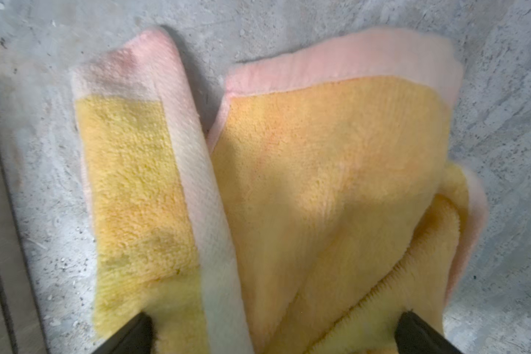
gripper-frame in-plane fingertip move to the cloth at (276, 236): 0.1 inches left and 1.0 inches up
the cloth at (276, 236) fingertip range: 1.3 inches
